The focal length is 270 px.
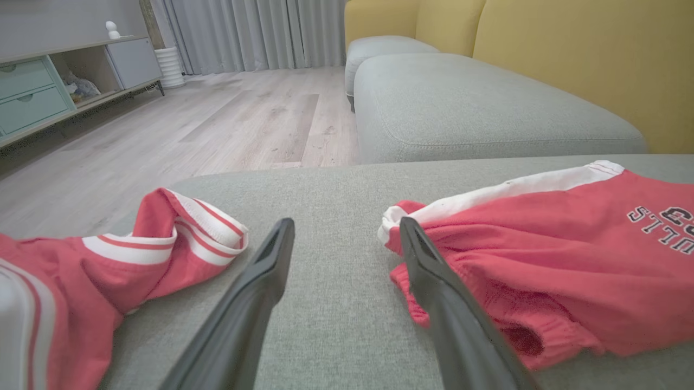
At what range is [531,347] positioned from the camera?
137 millimetres

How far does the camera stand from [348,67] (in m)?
1.633

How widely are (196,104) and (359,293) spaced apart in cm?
241.6

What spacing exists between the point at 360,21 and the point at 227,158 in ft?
6.755

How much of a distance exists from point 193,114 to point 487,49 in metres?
1.893

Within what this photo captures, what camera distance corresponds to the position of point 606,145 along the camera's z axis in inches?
19.18

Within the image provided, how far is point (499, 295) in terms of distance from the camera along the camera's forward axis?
143 mm

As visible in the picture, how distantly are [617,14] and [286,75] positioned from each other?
2869 mm

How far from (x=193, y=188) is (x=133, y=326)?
8.08 inches

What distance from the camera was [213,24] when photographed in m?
3.001

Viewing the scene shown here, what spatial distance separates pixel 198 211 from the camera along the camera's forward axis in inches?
7.71

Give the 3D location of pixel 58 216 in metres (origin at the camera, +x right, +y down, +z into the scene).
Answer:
(-1.083, 0.038, 0.939)

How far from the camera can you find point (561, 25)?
76.4cm

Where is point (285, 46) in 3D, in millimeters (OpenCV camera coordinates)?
(-746, -1937, 3155)

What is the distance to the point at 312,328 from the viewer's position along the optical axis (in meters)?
0.164

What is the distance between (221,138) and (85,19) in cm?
181.5

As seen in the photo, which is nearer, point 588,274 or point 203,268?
point 588,274

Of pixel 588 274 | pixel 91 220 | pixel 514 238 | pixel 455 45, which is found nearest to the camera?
pixel 588 274

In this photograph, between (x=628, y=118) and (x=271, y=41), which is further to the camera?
(x=271, y=41)

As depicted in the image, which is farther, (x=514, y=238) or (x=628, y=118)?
(x=628, y=118)

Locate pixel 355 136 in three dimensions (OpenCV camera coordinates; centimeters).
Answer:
(4.6, -36.5, 138.7)

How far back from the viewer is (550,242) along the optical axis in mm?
149

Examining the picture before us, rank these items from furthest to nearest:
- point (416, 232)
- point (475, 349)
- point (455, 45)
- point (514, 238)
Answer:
point (455, 45) > point (514, 238) > point (416, 232) > point (475, 349)
